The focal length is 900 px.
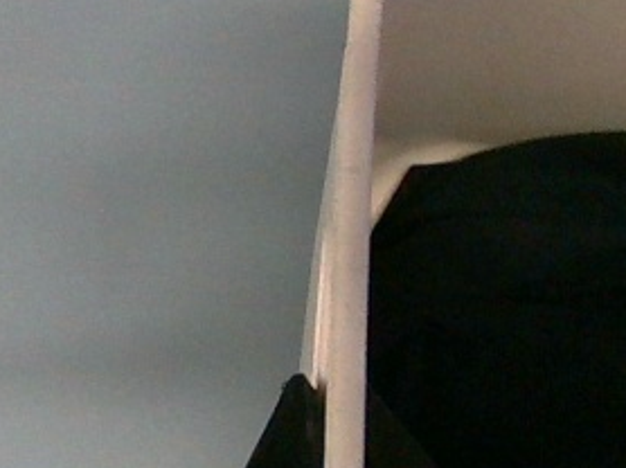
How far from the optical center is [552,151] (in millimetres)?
315

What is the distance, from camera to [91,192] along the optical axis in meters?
0.36

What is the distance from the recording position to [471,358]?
290 millimetres

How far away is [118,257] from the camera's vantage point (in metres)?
0.35

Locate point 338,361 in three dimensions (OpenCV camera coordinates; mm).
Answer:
(2, 12, 83)

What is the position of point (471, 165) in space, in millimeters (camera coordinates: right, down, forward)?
(54, -23, 314)

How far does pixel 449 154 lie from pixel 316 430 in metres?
0.24

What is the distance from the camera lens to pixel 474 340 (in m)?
0.29

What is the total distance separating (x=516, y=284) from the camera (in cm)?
30.0

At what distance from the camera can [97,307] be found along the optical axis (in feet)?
1.14

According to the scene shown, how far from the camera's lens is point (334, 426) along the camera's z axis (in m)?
0.08

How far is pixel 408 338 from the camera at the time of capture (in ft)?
0.96

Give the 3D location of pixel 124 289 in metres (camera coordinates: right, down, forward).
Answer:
(-0.075, 0.022, 0.351)
